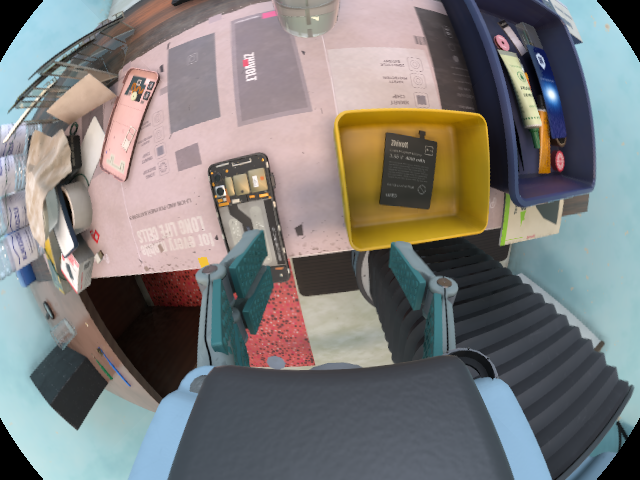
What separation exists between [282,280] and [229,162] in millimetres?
151

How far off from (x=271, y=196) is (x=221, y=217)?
0.067 meters

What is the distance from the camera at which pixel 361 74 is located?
18.6cm

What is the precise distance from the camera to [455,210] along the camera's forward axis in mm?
233

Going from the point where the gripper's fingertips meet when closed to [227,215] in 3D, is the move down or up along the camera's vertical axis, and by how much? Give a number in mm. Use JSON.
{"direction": "up", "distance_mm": 45}

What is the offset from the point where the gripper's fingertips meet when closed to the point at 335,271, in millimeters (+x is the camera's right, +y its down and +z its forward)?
(73, 145, 990)

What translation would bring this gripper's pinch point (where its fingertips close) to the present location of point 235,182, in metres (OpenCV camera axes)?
(-0.098, -0.079, 0.091)

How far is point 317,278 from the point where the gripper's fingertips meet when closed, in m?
1.021

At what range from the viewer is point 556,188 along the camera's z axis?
16.4 centimetres

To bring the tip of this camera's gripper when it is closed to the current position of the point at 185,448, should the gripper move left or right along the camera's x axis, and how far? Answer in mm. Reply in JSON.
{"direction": "left", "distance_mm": 18}

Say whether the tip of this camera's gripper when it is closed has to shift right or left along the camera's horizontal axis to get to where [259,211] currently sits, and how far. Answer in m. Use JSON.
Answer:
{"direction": "left", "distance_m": 0.073}

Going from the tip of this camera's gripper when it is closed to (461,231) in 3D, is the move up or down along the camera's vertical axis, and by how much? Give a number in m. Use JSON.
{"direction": "up", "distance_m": 0.025}

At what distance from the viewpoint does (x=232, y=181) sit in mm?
223

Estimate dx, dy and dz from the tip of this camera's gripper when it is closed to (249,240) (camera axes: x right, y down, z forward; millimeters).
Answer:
(-45, -16, -12)

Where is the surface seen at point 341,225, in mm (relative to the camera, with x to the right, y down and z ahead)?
(24, -16, 246)

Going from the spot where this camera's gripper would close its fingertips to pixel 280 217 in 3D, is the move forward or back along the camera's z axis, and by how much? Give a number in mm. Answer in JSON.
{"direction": "forward", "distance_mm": 111}

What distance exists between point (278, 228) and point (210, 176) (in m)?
0.099

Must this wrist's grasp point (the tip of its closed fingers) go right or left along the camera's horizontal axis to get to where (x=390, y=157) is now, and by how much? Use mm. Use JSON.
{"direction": "right", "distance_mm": 67}

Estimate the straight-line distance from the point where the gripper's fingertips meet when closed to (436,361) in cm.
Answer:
11.2

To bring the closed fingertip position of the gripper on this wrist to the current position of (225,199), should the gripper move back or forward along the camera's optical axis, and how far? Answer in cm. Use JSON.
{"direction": "forward", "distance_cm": 9.8}
